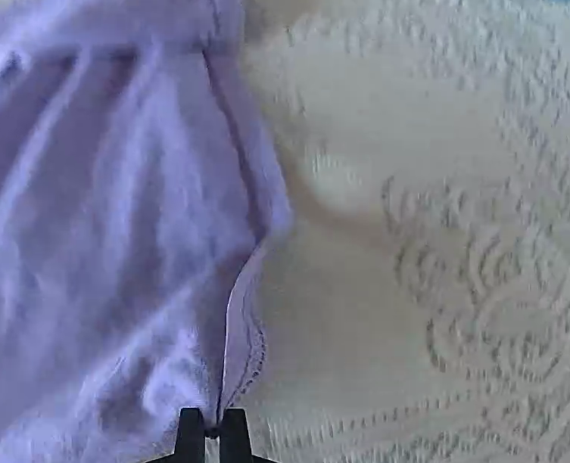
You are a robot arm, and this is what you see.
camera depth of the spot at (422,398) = 0.156 metres
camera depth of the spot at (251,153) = 0.198 metres
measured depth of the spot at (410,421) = 0.153 metres
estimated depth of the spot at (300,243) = 0.183 metres
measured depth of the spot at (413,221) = 0.187 metres
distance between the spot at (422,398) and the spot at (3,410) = 0.165 metres
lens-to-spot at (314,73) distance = 0.224 metres
